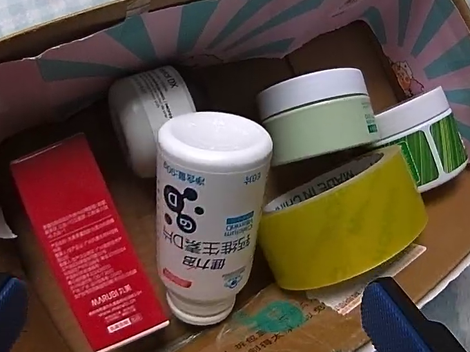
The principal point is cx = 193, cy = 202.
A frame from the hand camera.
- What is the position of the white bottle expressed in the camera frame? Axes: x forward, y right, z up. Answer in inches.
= 6.5, 0.2, -0.8
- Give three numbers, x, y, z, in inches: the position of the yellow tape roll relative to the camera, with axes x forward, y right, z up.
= 6.8, 2.7, -1.0
